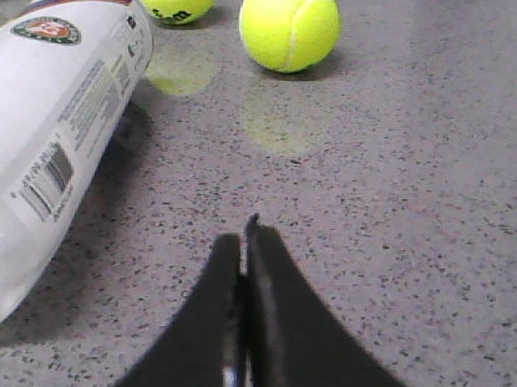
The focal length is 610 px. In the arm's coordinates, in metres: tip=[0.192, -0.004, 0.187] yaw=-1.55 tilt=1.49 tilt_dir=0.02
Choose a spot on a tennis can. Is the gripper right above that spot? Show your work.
Tennis can: pixel (3, 148)
Spot straight below the gripper: below the image
Offset right in the image ≈ -0.079 m
Offset up in the image ≈ 0.083 m
Image right, in the arm's axes = (cos(yaw), sin(yaw)) = (cos(-1.55), sin(-1.55)) = (0.021, -1.000)
Image up, in the arm's axes = (-sin(yaw), cos(yaw)) = (1.000, 0.021)
Move = offset right × image right + offset up × image up = -0.079 × (0.021, -1.000) + 0.083 × (1.000, 0.021) = (0.081, 0.081) m
Goal = tip + move = (0.192, -0.004) + (0.081, 0.081) = (0.273, 0.077) m
Length of the move = √(0.081² + 0.081²) = 0.115 m
Lined up (within 0.02 m)? 0.115 ≥ 0.02, so no
